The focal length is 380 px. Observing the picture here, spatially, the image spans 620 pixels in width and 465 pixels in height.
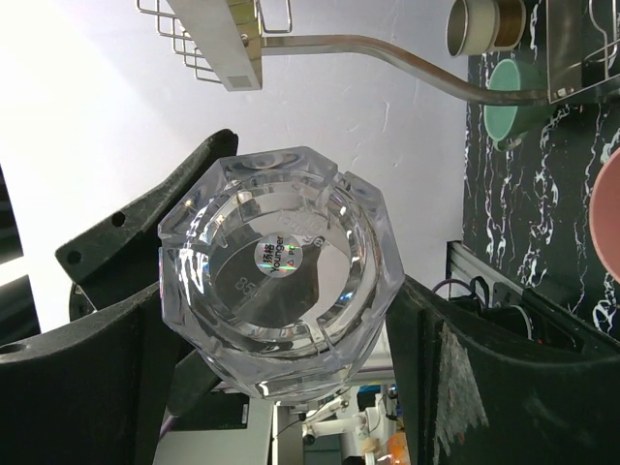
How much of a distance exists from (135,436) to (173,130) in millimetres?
757

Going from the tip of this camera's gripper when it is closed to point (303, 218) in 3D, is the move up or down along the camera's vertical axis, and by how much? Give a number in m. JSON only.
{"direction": "up", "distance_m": 0.022}

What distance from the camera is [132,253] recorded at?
204 mm

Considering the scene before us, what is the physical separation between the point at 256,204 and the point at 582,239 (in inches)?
17.29

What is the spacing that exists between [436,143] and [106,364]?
77.5cm

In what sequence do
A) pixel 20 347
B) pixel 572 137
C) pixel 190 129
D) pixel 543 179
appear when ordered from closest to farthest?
1. pixel 20 347
2. pixel 572 137
3. pixel 543 179
4. pixel 190 129

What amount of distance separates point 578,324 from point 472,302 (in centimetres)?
12.3

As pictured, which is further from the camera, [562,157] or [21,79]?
[21,79]

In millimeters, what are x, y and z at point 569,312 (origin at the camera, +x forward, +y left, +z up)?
(446, -306, -90)

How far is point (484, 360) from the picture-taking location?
0.069 metres

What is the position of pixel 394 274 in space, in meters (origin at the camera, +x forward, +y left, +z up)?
(0.114, -0.025, -0.012)

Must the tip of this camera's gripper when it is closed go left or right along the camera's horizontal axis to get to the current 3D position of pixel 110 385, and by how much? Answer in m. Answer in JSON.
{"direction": "left", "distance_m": 0.035}

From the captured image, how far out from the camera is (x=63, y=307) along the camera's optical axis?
872 mm

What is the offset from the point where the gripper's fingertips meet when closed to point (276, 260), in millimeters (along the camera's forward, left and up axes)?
(-36, 2, 10)

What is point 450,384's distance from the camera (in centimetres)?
8.4

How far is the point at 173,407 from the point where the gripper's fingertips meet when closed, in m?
0.104

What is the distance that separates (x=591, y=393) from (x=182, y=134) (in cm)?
80.8

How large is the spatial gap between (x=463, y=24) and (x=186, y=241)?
22.99 inches

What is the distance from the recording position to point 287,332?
110 mm

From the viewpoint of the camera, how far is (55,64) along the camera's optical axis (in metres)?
0.734

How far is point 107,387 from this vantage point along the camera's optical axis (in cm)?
8.0

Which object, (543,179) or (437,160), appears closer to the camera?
(543,179)

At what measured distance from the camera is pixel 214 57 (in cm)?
25.9

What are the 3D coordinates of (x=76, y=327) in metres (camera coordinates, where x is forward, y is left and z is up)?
(0.087, 0.054, -0.021)

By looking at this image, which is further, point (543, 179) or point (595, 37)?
point (543, 179)

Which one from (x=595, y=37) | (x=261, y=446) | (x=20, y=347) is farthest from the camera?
(x=261, y=446)

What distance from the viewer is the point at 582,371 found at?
0.150ft
